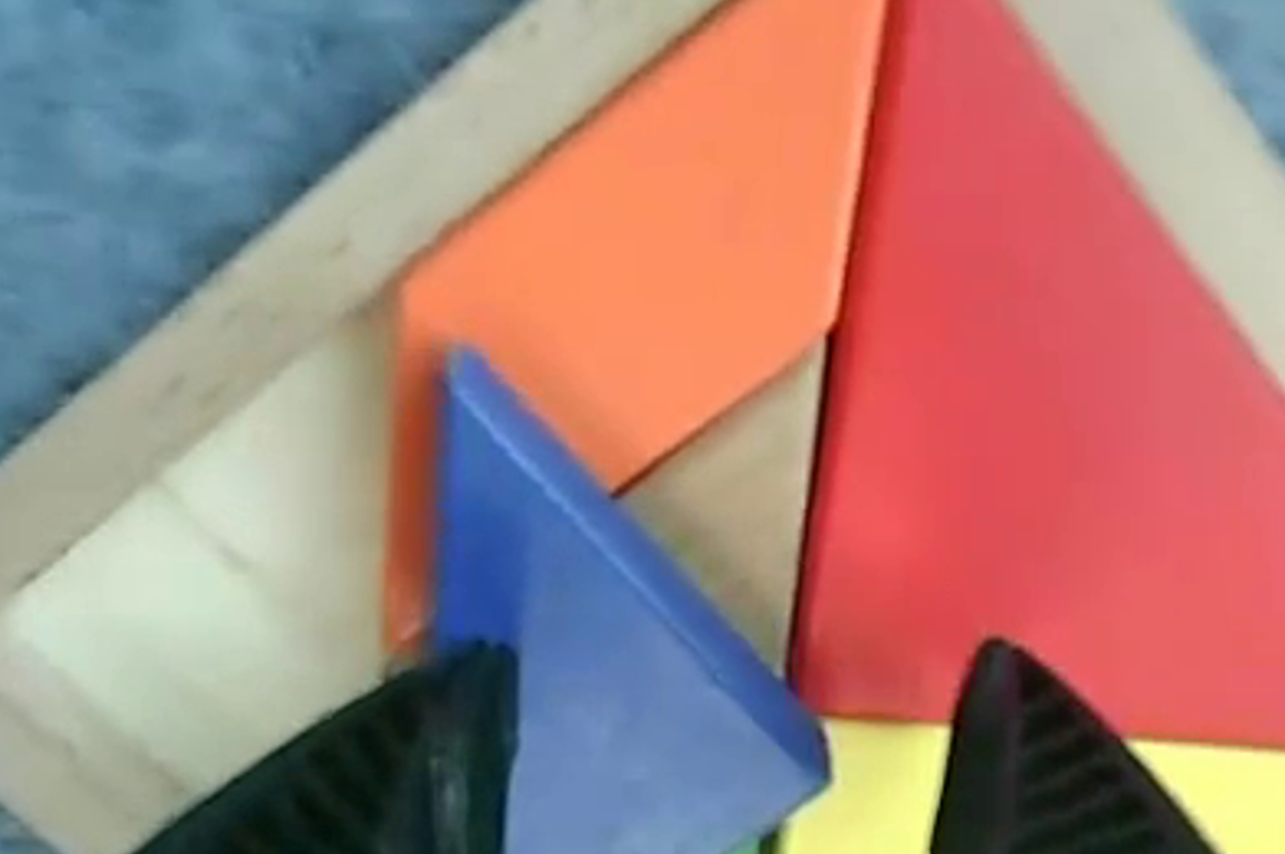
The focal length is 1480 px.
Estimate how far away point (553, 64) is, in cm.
10.5
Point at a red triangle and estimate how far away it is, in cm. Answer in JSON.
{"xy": [1063, 461], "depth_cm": 11.4}
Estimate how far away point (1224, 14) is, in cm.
11.0
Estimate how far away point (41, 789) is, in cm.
13.1
